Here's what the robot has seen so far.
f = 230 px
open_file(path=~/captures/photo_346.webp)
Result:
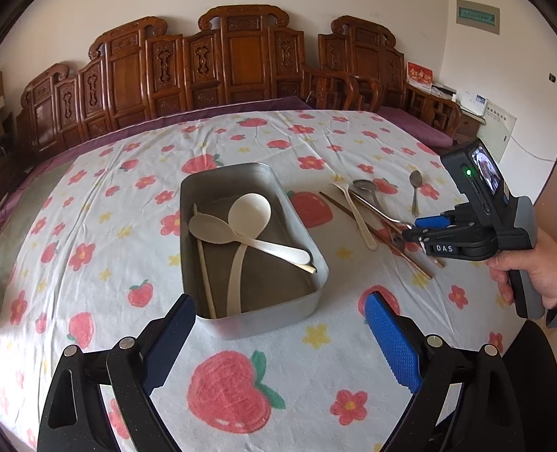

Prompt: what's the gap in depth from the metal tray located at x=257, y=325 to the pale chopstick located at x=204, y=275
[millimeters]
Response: 58

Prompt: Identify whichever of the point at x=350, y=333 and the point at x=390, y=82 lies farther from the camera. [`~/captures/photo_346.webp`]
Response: point at x=390, y=82

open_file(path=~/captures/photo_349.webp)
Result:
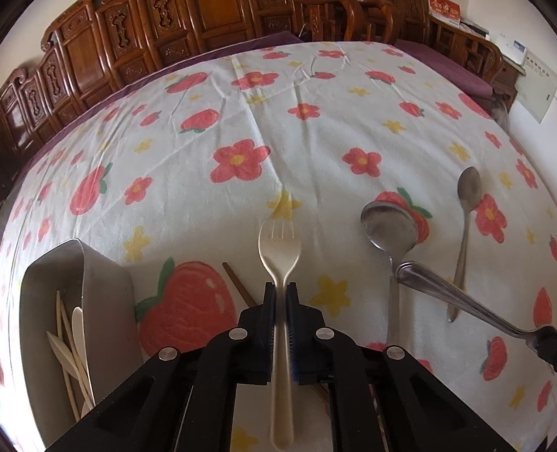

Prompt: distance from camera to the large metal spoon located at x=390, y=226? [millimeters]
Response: 148

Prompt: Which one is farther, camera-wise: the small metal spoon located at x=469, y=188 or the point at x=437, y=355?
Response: small metal spoon located at x=469, y=188

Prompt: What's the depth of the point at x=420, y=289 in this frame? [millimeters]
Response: 121

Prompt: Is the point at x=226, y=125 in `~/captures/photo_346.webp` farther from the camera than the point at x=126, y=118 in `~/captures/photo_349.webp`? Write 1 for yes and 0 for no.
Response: 1

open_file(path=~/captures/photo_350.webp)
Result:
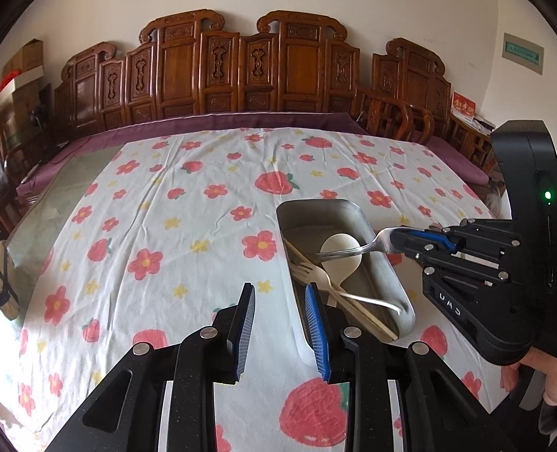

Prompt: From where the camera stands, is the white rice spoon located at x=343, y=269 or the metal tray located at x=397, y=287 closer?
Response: metal tray

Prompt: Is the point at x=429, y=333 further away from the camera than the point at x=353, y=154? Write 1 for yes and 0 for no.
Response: 0

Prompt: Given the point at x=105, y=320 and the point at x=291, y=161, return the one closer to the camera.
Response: point at x=105, y=320

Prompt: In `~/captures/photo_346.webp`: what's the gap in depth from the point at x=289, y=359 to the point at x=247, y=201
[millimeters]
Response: 110

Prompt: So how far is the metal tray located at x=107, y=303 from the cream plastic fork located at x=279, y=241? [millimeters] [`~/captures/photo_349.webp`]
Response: 121

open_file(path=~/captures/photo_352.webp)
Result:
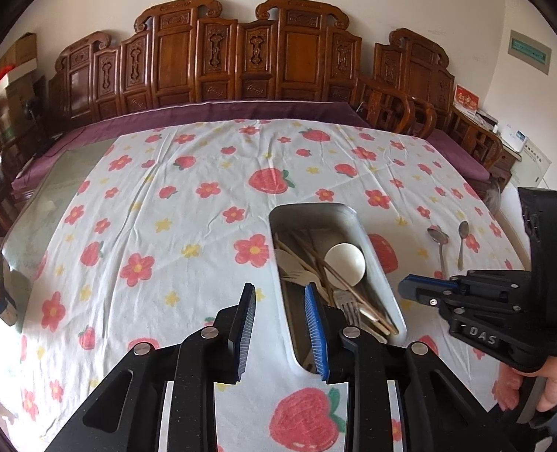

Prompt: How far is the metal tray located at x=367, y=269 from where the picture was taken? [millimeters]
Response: 271

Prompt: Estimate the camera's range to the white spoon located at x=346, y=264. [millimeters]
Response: 278

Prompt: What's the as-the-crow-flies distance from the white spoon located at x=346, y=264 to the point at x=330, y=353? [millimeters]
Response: 217

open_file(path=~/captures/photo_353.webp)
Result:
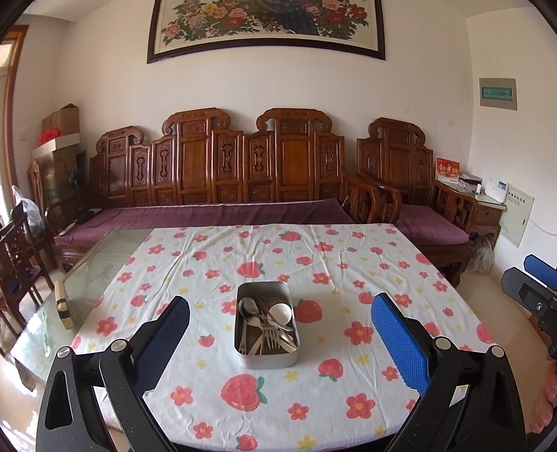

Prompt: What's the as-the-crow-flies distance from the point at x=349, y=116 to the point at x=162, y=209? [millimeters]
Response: 1494

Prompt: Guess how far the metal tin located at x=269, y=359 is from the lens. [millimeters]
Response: 353

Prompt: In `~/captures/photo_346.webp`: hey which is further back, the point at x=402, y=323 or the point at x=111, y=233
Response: point at x=111, y=233

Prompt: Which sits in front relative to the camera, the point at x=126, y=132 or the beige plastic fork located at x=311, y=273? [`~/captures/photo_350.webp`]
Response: beige plastic fork located at x=311, y=273

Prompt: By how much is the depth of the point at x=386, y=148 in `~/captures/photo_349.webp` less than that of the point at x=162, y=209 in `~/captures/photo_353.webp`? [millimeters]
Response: 1261

